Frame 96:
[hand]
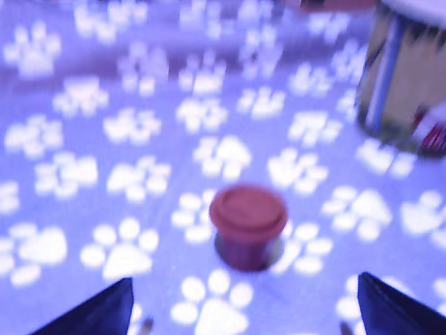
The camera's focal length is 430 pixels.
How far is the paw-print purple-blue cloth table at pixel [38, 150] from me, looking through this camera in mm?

~241 millimetres

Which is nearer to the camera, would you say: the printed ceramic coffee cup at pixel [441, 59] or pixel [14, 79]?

The printed ceramic coffee cup at pixel [441, 59]

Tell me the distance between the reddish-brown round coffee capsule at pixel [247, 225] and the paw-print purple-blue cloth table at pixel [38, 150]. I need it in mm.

~139 millimetres

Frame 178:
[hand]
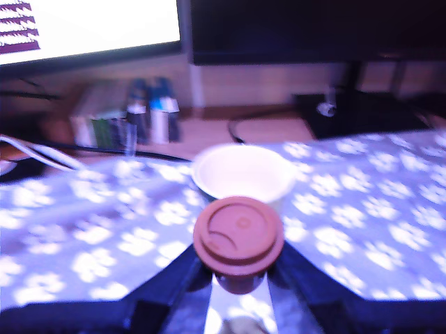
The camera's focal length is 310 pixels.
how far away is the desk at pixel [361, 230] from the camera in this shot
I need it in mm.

~311 millimetres

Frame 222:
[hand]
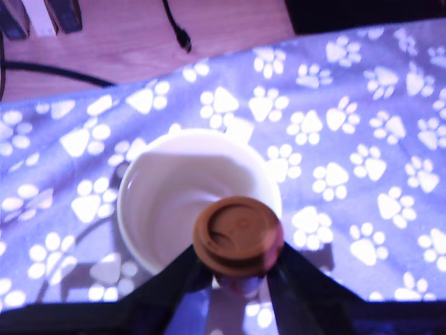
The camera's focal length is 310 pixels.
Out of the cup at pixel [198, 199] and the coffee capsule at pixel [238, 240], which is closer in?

The coffee capsule

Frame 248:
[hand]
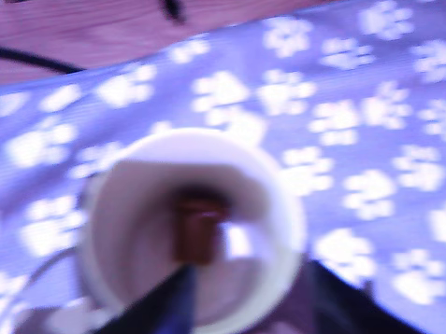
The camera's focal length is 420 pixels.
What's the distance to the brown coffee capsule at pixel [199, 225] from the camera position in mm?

~213 millimetres

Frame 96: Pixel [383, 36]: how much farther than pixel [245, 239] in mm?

~67 millimetres

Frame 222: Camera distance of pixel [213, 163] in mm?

~193 millimetres

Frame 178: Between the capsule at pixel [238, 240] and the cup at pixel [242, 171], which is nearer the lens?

The capsule

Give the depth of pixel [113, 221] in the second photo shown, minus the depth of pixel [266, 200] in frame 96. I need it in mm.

140 millimetres

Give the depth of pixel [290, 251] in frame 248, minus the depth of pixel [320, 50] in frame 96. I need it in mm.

-157 millimetres

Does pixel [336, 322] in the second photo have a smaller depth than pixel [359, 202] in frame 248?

Yep

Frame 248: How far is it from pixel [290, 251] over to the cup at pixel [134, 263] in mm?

~86 millimetres

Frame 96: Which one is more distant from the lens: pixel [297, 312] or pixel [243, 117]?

Pixel [243, 117]

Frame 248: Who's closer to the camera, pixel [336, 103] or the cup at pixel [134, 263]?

The cup at pixel [134, 263]

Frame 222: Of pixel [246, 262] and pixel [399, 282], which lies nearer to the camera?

Pixel [246, 262]

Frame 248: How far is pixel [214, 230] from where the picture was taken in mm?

~218 millimetres

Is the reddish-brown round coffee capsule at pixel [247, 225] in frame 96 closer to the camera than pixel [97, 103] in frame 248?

Yep

